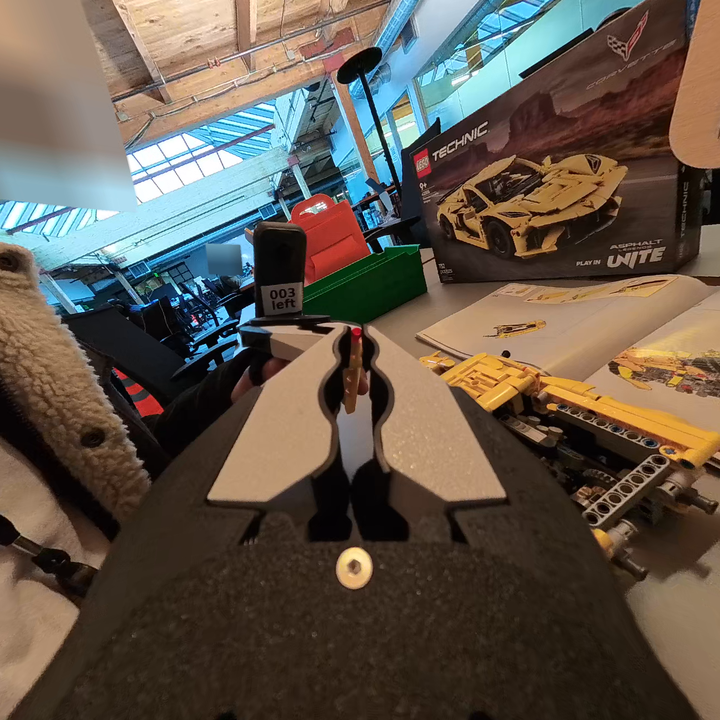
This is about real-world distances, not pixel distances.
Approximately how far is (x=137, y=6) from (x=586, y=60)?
462.8cm

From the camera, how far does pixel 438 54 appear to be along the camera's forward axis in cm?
457.1

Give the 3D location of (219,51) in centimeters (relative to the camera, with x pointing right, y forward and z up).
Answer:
(-177.6, 382.1, 390.6)

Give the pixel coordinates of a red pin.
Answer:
[356,333]

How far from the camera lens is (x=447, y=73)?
4.948m

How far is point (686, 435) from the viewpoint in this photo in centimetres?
15.2

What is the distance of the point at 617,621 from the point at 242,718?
5.5 cm

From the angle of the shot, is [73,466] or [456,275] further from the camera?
[456,275]

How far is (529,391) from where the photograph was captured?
0.212m

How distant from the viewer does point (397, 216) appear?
354.4 cm

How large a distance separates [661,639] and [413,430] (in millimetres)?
163

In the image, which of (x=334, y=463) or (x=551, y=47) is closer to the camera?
(x=334, y=463)

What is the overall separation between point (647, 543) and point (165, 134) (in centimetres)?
572.2

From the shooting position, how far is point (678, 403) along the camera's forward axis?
8.11 inches

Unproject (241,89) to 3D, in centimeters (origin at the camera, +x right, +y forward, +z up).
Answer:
(-163.9, 417.1, 373.6)

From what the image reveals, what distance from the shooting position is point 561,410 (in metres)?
0.199

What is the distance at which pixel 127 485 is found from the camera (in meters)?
0.236

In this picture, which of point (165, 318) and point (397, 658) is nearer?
point (397, 658)
